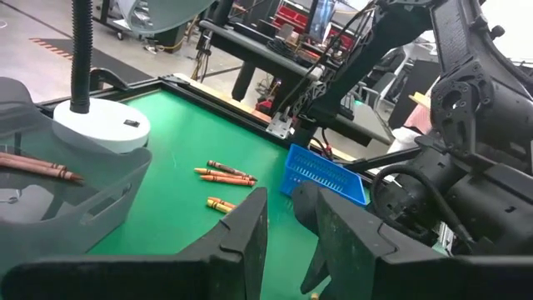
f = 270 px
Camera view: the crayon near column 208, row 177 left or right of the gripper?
left

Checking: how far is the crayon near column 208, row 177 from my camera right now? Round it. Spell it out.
forty-two centimetres

